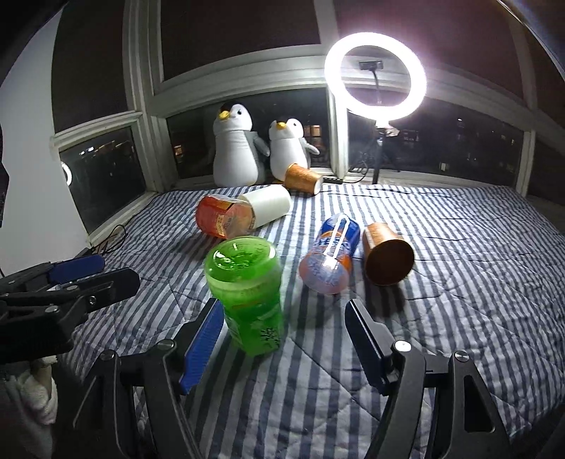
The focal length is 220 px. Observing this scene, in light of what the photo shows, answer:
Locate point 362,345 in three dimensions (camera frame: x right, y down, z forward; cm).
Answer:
(3.6, 4.6, 8.7)

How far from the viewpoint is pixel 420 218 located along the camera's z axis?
420 mm

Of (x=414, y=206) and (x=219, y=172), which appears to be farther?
(x=219, y=172)

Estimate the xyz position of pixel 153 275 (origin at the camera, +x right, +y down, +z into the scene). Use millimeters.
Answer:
(-242, 58, 351)

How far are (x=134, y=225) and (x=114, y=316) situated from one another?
378mm

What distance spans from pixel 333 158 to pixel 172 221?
0.542 meters

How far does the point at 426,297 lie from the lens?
0.251 meters

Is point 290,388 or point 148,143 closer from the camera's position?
point 290,388

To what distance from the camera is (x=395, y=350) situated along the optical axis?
0.071 meters

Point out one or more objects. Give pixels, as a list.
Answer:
- ring light (376, 76)

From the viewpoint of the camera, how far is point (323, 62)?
1.540 ft

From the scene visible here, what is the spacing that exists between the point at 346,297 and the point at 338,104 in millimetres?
580

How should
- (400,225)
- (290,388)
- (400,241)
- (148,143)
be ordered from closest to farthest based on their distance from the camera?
(290,388), (400,241), (400,225), (148,143)

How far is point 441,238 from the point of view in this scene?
34.9 centimetres

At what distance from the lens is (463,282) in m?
0.253

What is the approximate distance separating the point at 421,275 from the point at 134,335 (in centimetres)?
43.9

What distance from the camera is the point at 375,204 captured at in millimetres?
491

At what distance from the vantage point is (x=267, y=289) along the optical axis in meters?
0.170
